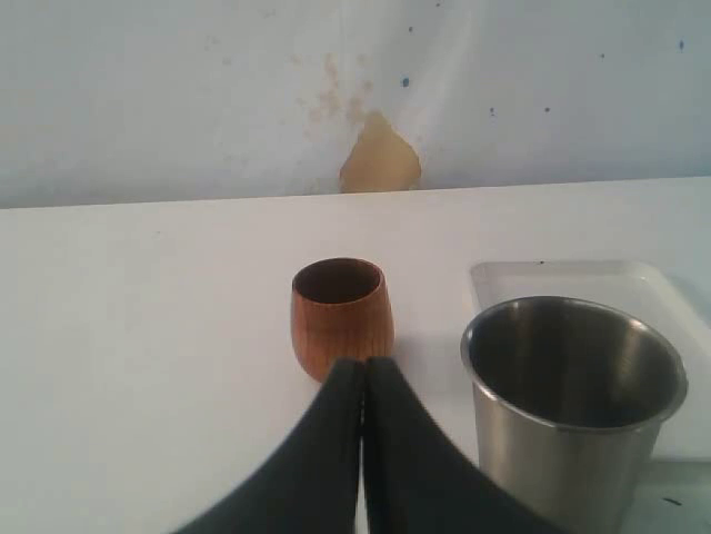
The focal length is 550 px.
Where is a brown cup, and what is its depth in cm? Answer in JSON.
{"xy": [341, 317], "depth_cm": 35.3}
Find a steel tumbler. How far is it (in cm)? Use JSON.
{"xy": [572, 411], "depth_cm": 32.6}
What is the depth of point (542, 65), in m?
0.64
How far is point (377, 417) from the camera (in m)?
0.09
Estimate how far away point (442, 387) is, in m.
0.40
